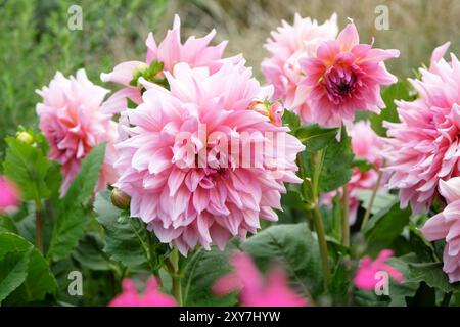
To fit around the flower stem at x=318, y=217, the fingers should spread 0.7 centimeters.
Judging from the image, the dahlia bud at x=269, y=110 is about 2.4 centimeters long.
Of the layered petal rosette at x=204, y=158 and the flower stem at x=318, y=217, nearest the camera position is the layered petal rosette.
